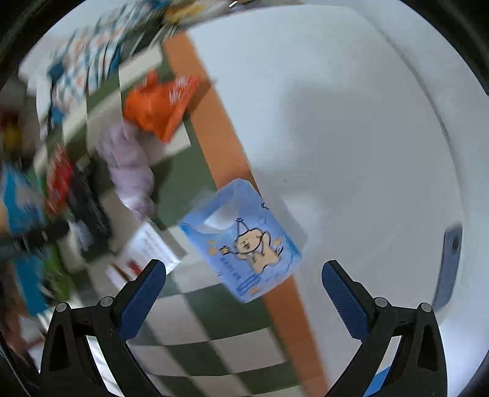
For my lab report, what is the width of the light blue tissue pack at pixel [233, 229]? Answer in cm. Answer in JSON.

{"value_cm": 9}

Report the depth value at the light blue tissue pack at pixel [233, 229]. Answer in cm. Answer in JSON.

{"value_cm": 15}

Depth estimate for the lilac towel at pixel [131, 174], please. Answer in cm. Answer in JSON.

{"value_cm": 15}

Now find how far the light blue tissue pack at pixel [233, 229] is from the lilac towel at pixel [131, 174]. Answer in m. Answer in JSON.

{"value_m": 0.11}

